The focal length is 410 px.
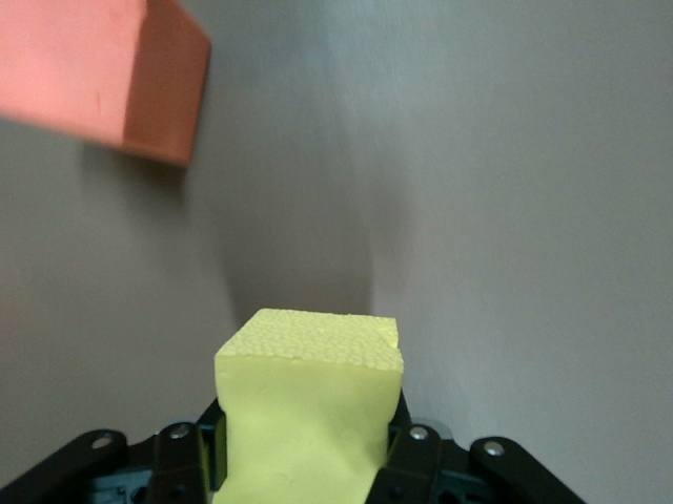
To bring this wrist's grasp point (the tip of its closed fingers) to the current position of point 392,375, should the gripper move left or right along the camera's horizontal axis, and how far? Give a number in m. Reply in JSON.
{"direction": "right", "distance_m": 0.025}

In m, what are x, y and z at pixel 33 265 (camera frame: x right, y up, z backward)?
(-0.170, -0.005, -0.224)

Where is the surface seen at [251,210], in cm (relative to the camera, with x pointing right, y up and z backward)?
(-4.6, 2.4, -21.1)

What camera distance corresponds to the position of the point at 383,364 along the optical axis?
0.12 m

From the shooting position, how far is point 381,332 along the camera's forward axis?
0.15m

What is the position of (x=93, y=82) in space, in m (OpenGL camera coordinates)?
(-0.091, 0.064, -0.149)

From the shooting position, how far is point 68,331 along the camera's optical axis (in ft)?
0.74

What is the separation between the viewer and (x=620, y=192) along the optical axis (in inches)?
7.76

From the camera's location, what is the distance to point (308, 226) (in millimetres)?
210

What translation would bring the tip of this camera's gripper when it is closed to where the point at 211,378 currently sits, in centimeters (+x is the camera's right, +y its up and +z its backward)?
(-6.0, -0.5, -6.0)

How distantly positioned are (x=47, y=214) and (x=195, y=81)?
0.11 metres

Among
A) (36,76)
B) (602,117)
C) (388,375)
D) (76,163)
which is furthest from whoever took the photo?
(76,163)

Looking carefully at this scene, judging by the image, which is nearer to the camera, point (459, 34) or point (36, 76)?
point (36, 76)

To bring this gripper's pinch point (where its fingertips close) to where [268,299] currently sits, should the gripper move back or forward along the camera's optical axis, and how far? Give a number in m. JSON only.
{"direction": "forward", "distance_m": 0.052}

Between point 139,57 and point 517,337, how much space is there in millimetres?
211

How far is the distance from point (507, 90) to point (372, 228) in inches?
3.65

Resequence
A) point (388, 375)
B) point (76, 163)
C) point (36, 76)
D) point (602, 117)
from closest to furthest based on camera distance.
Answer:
1. point (388, 375)
2. point (36, 76)
3. point (602, 117)
4. point (76, 163)

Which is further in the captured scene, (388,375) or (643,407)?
(643,407)

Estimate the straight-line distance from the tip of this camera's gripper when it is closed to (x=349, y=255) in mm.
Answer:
79

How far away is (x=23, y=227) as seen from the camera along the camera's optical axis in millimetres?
222

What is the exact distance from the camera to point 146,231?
0.711 ft

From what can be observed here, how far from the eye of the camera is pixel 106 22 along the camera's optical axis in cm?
14.6

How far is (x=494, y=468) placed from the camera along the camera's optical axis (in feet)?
0.33

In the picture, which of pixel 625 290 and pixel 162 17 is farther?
pixel 625 290

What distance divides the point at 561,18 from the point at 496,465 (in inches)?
7.79

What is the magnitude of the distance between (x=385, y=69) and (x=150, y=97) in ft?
0.35

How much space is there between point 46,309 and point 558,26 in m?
0.30
